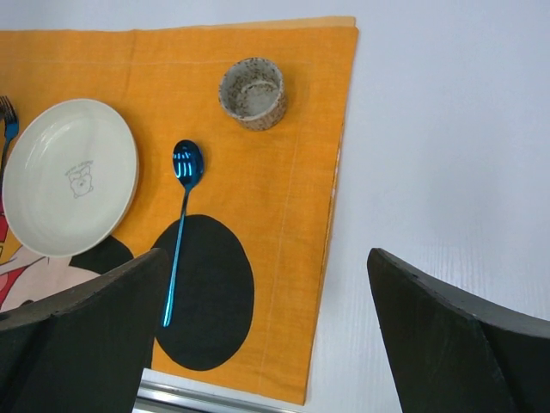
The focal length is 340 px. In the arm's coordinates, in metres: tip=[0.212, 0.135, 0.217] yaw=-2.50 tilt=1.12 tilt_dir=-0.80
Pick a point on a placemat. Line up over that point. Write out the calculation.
Placemat: at (292, 188)
Spot straight below the gripper: (319, 274)
Error right in the image ≈ -0.026 m
Error up in the image ≈ 0.089 m
Image right, in the arm's axes = (cos(yaw), sin(yaw)) = (cos(-2.50), sin(-2.50)) = (-0.801, -0.598)
Image up, in the arm's axes = (-sin(yaw), cos(yaw)) = (0.598, -0.801)
Move = error right × image right + error up × image up = -0.026 × (-0.801, -0.598) + 0.089 × (0.598, -0.801) = (0.074, -0.056) m
New position = tip + move = (0.212, 0.135) + (0.074, -0.056) = (0.286, 0.079) m
Distance to move = √(0.074² + (-0.056)²) = 0.093 m
Lined up before the move (within 0.02 m)? 0.093 ≥ 0.02, so no
